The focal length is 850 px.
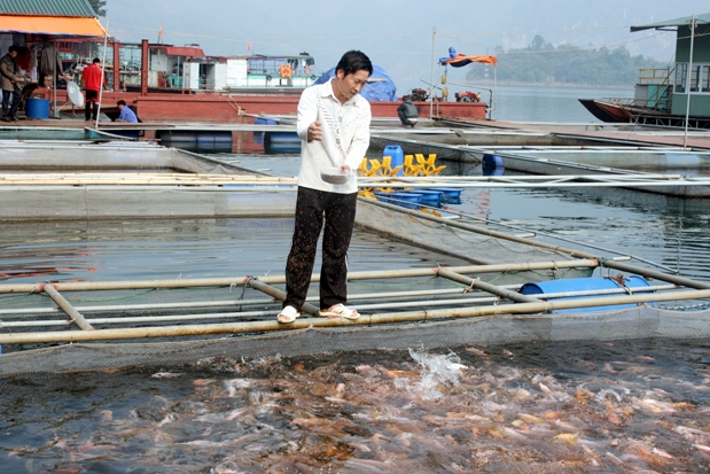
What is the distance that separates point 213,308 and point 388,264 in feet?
11.1

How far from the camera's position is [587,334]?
7114 millimetres

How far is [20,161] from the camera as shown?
18327 millimetres

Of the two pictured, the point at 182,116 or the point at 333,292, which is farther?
the point at 182,116

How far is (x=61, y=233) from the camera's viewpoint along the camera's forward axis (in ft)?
39.9

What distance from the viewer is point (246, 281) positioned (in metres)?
7.37

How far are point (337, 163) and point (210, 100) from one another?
27628 millimetres

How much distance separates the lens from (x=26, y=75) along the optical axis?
26535mm

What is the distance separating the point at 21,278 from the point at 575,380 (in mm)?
6148

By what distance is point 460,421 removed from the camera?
540 cm

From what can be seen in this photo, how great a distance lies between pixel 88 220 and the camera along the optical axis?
13081 millimetres

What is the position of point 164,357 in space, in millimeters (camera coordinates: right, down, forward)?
(-1362, 861, 6083)

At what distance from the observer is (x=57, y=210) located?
12.9 meters

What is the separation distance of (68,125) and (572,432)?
20921 mm

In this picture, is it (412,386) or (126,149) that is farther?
(126,149)

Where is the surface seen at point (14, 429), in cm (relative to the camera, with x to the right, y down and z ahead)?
(-204, 115, 509)

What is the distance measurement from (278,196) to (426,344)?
7.51m

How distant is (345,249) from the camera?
6305 millimetres

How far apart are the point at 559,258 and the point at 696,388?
3005 millimetres

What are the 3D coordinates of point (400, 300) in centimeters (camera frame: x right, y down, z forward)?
(44, 61, 823)

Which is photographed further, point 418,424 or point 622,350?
point 622,350

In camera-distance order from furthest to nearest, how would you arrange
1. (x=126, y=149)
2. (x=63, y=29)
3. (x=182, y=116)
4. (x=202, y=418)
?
(x=182, y=116) > (x=63, y=29) > (x=126, y=149) > (x=202, y=418)

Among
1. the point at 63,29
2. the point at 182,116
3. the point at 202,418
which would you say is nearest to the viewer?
the point at 202,418
